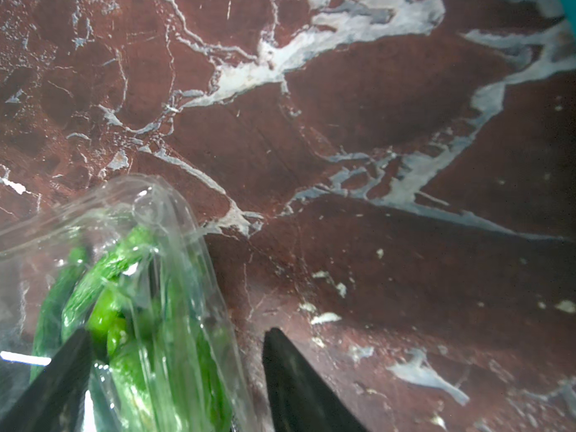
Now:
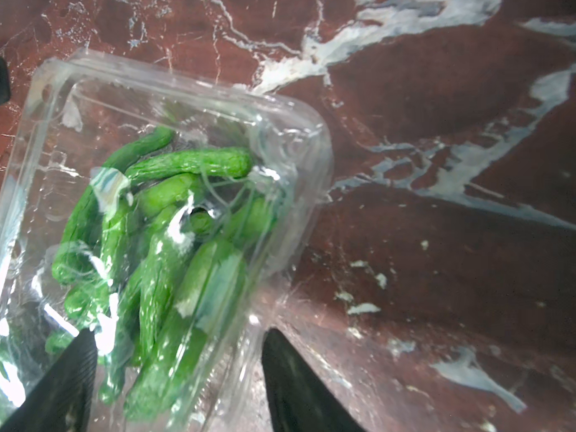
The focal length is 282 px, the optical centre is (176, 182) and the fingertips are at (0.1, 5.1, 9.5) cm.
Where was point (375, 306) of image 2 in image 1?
[336, 315]
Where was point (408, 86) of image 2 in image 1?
[362, 94]
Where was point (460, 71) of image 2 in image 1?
[409, 81]
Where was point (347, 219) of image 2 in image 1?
[308, 231]
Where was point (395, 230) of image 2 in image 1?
[353, 240]
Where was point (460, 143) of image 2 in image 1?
[410, 153]
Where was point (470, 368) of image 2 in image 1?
[421, 368]
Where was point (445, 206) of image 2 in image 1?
[398, 215]
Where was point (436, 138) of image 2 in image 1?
[388, 148]
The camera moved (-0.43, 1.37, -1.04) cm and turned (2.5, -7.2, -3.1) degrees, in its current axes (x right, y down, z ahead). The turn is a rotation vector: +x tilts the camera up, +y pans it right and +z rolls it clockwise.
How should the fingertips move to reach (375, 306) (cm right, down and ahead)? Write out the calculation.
Match in image 1: (336, 315)
Lens distortion: small
Without the rotation = (336, 315) rotated by (-2.5, 7.2, 3.1) degrees = (382, 353)
Disparity in y = 353 - 306 = 47 px
Pixels from centre = 353 - 182 = 171 px
Depth = (focal length * move down - pixels from centre * move ahead) / disparity = (282 * 1.37 - 171 * (-1.04)) / 47 = (386.34 - (-177.84)) / 47 = 564.18 / 47 = 12.0 cm
Right of the camera ≈ 8.5 cm
Down from the camera ≈ 5.0 cm
Offset = (right, down, depth) - fingertips = (8.5, 5.0, 12.0) - (0.1, 5.1, 9.5) = (8.4, -0.1, 2.5) cm
Would closing now pinch that exact spot? no
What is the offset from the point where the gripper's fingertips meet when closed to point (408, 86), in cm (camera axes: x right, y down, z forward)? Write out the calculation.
Match in image 1: (362, 94)
Lens distortion: small
Without the rotation = (362, 94) rotated by (-2.5, 7.2, 3.1) degrees = (420, 111)
Disparity in y = 111 - 86 = 25 px
Pixels from centre = 111 - 182 = -71 px
Depth = (focal length * move down - pixels from centre * move ahead) / disparity = (282 * 1.37 - (-71) * (-1.04)) / 25 = (386.34 - 73.84) / 25 = 312.5 / 25 = 12.5 cm
Right of the camera ≈ 10.3 cm
Down from the camera ≈ -4.0 cm
Offset = (right, down, depth) - fingertips = (10.3, -4.0, 12.5) - (0.1, 5.1, 9.5) = (10.2, -9.1, 3.0) cm
Would closing now pinch that exact spot? no
